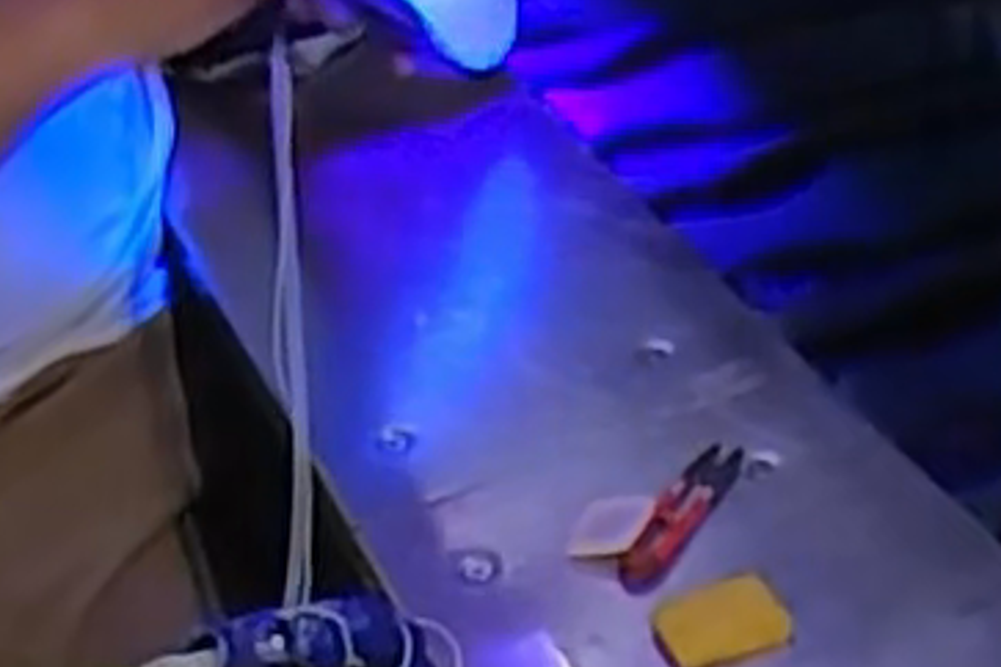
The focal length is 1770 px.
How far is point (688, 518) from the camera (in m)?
0.77
